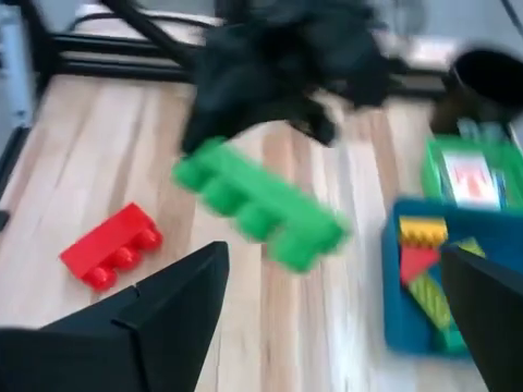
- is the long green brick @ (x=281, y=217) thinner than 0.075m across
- Yes
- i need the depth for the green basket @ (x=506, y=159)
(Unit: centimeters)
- ~53.6cm
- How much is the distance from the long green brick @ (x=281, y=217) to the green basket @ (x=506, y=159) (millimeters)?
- ~475mm
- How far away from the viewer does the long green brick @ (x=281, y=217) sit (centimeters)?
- ~19.3cm
